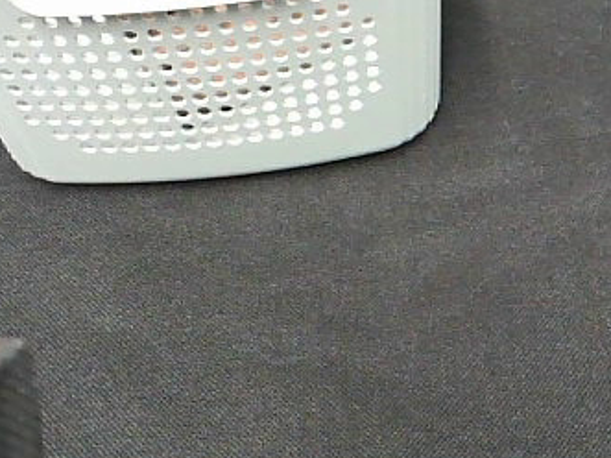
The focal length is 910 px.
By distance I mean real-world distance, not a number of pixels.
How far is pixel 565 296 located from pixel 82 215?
0.731ft

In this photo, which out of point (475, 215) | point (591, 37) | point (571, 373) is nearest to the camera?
point (571, 373)

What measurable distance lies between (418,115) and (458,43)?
0.242 feet

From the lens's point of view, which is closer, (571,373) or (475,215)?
(571,373)

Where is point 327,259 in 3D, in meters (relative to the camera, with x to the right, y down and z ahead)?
(0.010, 0.013, 0.401)

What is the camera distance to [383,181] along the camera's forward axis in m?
0.422

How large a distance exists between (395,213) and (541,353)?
9.4 centimetres

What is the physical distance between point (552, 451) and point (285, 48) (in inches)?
7.43

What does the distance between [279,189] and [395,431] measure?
13.3 centimetres

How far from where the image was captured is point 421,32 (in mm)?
381

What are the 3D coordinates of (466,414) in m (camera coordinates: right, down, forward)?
(0.061, 0.070, 0.347)

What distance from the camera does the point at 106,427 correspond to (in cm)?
36.8

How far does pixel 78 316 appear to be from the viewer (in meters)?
0.402

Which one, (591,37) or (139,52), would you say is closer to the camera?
(139,52)

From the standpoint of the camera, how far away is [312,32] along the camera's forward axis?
0.368 meters

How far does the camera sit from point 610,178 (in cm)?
40.2

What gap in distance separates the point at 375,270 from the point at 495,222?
0.190 ft

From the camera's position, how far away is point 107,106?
0.398m

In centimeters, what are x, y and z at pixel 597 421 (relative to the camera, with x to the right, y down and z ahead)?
(10.8, 7.2, 33.5)

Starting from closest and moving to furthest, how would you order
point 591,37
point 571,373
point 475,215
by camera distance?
1. point 571,373
2. point 475,215
3. point 591,37

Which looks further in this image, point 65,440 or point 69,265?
point 69,265

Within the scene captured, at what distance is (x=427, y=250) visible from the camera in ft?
1.297

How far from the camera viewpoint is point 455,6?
0.488 meters
